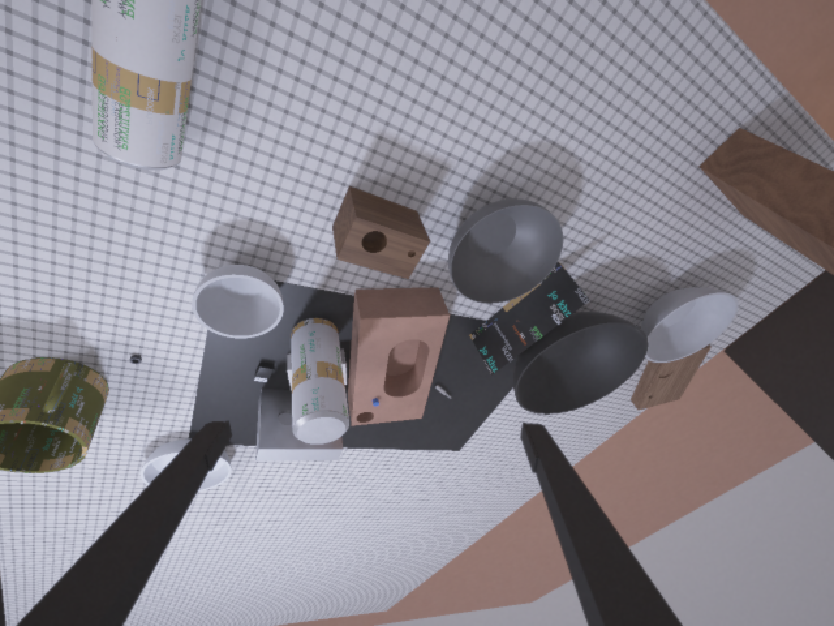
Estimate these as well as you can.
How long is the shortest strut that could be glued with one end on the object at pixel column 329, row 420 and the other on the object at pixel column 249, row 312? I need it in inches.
1.4 inches
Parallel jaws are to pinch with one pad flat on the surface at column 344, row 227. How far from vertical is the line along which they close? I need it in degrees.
89°
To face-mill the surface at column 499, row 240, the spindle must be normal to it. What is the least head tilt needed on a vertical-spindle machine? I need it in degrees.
0°
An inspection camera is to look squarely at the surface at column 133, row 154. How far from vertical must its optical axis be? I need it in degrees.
4°
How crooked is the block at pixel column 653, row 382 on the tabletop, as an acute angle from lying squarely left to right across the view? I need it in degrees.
85°
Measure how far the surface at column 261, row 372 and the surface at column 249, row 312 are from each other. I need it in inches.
4.0 inches
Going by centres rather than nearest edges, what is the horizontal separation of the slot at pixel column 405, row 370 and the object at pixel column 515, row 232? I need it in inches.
7.1 inches
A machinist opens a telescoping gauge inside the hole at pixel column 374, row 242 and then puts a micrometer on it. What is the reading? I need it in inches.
0.9 inches
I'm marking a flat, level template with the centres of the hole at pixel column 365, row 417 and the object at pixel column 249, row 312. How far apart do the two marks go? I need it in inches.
9.0 inches
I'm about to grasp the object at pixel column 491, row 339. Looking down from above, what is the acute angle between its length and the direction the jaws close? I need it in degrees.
47°
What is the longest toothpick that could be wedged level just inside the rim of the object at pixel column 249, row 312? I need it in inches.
2.9 inches
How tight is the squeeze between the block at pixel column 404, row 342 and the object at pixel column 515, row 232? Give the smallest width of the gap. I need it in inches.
1.0 inches
